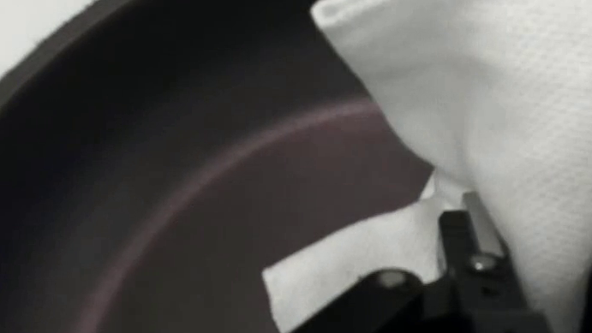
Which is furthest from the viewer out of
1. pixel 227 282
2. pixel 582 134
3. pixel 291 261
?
pixel 227 282

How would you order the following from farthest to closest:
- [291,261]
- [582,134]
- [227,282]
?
[227,282]
[291,261]
[582,134]

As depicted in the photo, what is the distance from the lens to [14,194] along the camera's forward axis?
0.673ft

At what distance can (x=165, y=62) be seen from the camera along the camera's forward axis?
0.209 metres

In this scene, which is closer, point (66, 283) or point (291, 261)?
point (291, 261)

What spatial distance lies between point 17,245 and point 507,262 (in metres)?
0.153

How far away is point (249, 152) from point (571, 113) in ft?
0.418

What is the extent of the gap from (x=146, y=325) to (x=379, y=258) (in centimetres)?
8.7

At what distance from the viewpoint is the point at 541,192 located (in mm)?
122

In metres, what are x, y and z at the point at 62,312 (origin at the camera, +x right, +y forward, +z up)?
(-0.074, 0.219, -0.048)

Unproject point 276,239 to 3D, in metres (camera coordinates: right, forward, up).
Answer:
(-0.006, 0.212, -0.024)

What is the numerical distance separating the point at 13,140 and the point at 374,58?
11.4 centimetres

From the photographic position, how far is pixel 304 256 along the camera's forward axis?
191 millimetres

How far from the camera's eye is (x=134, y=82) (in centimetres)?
20.8

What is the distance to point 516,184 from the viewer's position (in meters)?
0.125

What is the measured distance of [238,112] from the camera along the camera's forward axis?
222 millimetres

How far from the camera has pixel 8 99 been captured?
0.194 metres

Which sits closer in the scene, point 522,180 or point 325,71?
point 522,180

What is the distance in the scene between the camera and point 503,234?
0.132 m

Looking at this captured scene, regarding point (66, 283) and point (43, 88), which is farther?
point (66, 283)

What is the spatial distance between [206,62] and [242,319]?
0.085 m

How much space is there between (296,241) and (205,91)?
5.9cm

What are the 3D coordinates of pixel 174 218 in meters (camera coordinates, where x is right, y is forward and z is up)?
(-0.041, 0.225, -0.018)
